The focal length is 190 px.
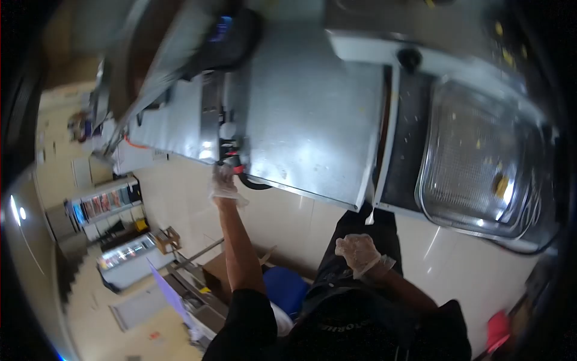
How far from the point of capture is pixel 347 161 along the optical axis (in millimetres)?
359

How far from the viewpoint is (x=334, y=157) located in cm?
37.6

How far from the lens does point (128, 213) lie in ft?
8.22

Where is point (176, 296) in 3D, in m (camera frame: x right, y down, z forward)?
(-0.768, 0.831, 0.952)

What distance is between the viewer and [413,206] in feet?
1.04

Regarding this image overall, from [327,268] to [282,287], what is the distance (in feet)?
2.08

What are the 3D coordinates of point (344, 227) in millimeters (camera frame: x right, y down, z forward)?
(273, 221, 799)

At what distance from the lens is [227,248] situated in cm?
41.7

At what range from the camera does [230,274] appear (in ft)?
1.22

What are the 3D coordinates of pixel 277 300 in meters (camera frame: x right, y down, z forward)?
(-0.044, 0.729, 0.945)

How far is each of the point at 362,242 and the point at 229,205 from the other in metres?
0.33

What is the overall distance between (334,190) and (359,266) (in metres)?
0.17

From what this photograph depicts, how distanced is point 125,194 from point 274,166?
141.10 inches

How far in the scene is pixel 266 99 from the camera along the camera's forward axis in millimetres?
425

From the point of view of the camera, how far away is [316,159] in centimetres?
39.6

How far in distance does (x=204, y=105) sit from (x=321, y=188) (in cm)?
36.8

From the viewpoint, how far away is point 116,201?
2.30 meters

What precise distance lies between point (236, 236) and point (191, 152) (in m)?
0.36
